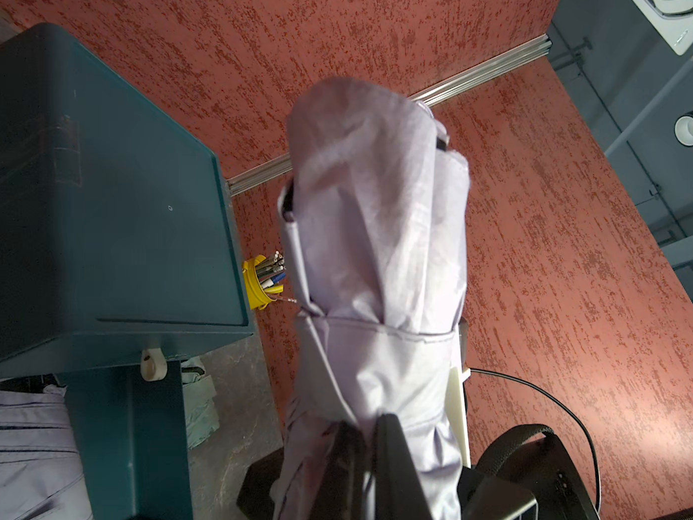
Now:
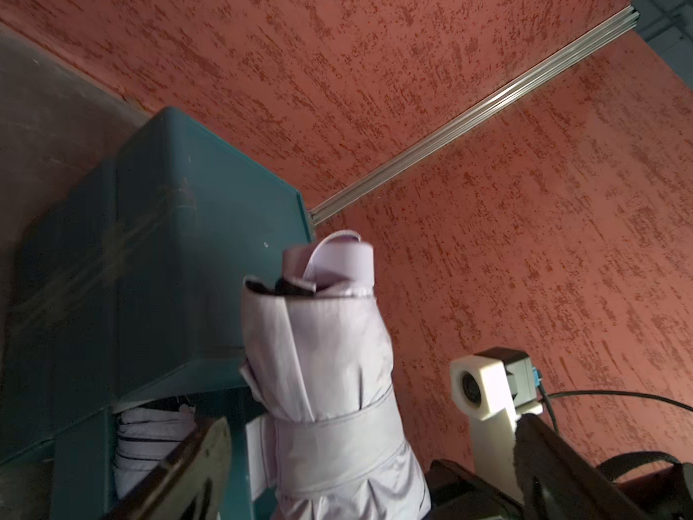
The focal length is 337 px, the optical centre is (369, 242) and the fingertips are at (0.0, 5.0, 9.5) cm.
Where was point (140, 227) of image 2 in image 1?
out of view
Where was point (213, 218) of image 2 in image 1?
[103, 169]
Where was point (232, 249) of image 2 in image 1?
[125, 207]
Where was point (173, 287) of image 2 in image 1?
[41, 245]
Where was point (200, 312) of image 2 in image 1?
[78, 276]
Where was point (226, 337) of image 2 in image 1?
[114, 307]
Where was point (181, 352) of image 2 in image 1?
[49, 323]
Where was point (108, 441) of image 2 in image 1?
out of view
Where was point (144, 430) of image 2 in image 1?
out of view
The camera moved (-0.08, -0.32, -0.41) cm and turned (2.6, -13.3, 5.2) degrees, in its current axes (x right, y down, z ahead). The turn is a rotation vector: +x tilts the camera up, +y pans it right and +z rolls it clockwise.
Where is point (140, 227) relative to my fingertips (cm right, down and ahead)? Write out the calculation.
Same point in image 1: out of view, so can't triangulate
Estimated depth ≈ 24.4 cm
Right of the camera = (x − centre x) × depth ÷ focal length = (140 − 369) × 24.4 ÷ 337 = -16.6 cm
Down from the camera = (y − centre y) × depth ÷ focal length = (227 − 242) × 24.4 ÷ 337 = -1.1 cm
From the fingertips = (right, down, depth) − fingertips = (-16.6, -1.1, 24.4) − (0.0, 5.0, 9.5) = (-16.6, -6.1, 14.9) cm
Between the fingers? no
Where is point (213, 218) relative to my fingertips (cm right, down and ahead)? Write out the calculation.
Same point in image 1: (103, 169)
Lens distortion: small
Without the rotation = (103, 169) rotated by (-2.6, 13.3, -5.2) degrees = (209, 211)
Shift in y = 211 − 218 = -7 px, too small to triangulate
Estimated depth ≈ 26.6 cm
Right of the camera = (x − centre x) × depth ÷ focal length = (213 − 369) × 26.6 ÷ 337 = -12.3 cm
Down from the camera = (y − centre y) × depth ÷ focal length = (218 − 242) × 26.6 ÷ 337 = -1.9 cm
From the fingertips = (right, down, depth) − fingertips = (-12.3, -1.9, 26.6) − (0.0, 5.0, 9.5) = (-12.3, -6.9, 17.1) cm
Between the fingers? no
